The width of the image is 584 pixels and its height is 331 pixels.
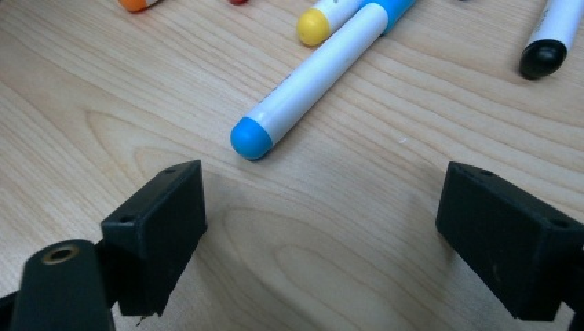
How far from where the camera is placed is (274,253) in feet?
0.320

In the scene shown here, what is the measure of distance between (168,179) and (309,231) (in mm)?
49

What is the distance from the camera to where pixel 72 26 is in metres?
0.150

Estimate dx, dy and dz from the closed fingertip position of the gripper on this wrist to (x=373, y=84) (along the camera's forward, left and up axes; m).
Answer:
(0.018, -0.027, 0.042)

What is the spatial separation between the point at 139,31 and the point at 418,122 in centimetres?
13.9

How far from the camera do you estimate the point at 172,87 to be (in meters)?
0.131

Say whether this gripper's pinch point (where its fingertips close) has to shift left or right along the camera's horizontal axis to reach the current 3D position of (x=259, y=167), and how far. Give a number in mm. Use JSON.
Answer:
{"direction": "left", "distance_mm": 21}

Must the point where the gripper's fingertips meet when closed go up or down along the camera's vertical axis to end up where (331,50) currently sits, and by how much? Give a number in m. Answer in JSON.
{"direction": "up", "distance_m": 0.053}

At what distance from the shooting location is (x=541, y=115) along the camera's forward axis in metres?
0.123

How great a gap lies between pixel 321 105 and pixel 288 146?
24 mm

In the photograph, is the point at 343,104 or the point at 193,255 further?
the point at 343,104

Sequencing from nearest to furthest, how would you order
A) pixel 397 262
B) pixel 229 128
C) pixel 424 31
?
pixel 397 262 < pixel 229 128 < pixel 424 31

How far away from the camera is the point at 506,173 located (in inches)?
4.34

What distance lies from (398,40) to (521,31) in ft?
0.203

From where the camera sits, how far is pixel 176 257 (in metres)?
0.072

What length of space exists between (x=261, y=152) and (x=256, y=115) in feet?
0.043

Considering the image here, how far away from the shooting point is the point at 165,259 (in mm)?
67

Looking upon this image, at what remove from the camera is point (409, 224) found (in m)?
0.102

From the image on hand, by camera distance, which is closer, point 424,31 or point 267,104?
point 267,104

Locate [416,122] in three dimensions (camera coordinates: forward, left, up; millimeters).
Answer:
(121, -51, 17)

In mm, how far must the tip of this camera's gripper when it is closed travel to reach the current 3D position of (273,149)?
20

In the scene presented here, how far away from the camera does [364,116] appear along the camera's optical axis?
0.122m

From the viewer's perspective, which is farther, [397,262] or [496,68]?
[496,68]

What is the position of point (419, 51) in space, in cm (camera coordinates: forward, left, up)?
(14.0, -6.0, 5.3)

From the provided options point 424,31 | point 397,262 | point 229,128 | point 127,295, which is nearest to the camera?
point 127,295

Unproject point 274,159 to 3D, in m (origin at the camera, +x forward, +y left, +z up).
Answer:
(0.114, 0.006, 0.002)

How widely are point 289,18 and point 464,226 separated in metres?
0.125
